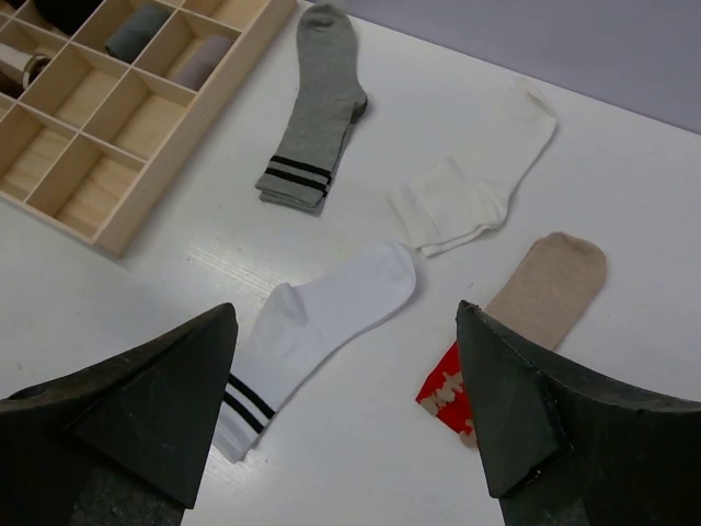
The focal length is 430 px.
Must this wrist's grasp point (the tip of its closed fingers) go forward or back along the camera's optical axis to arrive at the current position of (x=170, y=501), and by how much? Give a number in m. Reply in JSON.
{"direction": "back", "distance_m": 0.049}

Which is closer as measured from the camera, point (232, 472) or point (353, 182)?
point (232, 472)

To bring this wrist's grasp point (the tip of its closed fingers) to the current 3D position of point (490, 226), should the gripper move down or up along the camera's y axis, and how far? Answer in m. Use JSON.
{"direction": "up", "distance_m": 0.058}

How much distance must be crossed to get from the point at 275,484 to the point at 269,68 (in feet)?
1.720

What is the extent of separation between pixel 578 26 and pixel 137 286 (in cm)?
58.5

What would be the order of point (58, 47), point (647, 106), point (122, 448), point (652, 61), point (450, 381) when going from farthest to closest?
point (58, 47)
point (647, 106)
point (652, 61)
point (450, 381)
point (122, 448)

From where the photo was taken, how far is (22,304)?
0.513 meters

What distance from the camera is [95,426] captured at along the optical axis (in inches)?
2.86

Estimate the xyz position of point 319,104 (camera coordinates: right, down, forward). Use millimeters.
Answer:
(-52, -204, 562)

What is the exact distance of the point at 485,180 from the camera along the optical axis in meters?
0.510

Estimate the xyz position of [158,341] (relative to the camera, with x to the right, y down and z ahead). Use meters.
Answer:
(-0.052, 0.021, 0.110)

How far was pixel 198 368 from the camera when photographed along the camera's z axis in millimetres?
117

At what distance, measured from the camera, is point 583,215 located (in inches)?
19.47

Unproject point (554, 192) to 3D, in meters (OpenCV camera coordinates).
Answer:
(0.231, -0.081, 0.506)

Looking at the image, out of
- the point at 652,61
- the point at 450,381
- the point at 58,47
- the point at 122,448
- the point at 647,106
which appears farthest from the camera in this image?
the point at 58,47

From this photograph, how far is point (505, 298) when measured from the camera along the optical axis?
18.22 inches

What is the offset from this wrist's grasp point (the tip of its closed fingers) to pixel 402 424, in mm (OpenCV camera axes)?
(50, 149, 290)

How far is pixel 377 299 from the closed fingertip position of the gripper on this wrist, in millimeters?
329

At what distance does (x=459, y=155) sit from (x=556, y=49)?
0.167 metres

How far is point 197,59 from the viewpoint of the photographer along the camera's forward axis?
1.812ft

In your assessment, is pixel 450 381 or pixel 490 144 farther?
pixel 490 144

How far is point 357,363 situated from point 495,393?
14.39 inches

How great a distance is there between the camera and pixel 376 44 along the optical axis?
59.6cm

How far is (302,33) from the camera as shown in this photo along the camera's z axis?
1.977 ft

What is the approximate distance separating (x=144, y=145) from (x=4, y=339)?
28.7cm

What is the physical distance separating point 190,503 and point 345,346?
0.358 metres

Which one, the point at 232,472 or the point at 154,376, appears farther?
the point at 232,472
